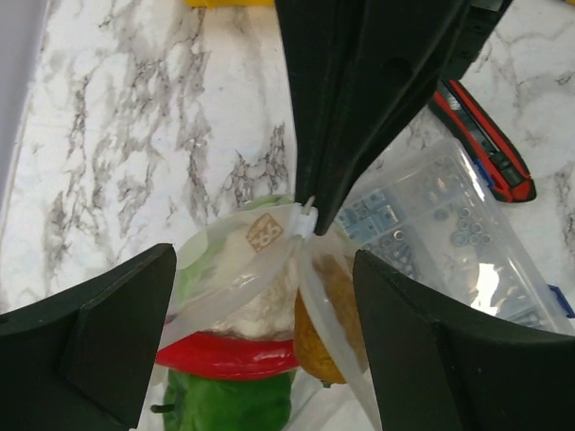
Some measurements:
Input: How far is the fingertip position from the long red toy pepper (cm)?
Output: Approximately 10.5cm.
